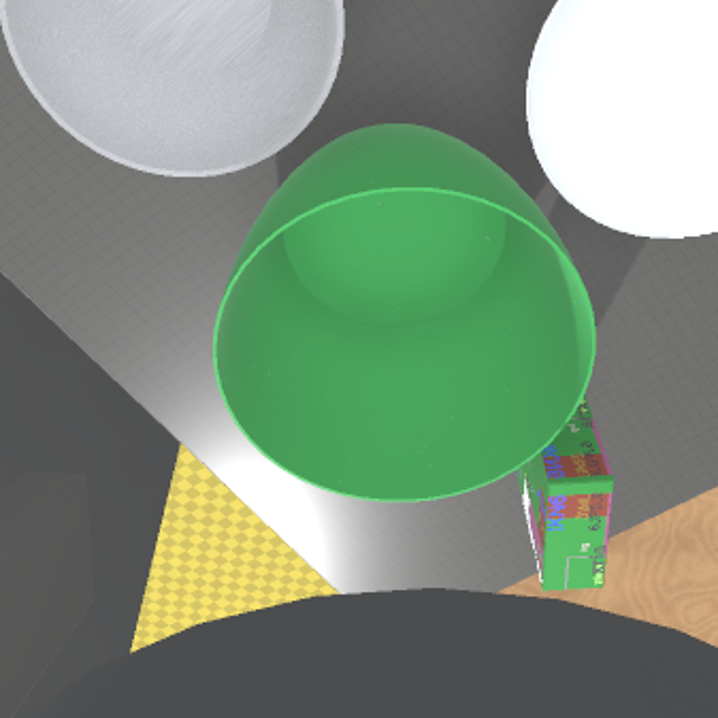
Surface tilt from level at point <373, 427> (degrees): 82°
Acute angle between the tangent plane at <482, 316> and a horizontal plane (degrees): 74°
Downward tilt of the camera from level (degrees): 55°
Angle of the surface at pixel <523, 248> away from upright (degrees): 16°
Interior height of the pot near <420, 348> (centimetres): 12.4 centimetres
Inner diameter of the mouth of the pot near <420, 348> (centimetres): 16.7 centimetres
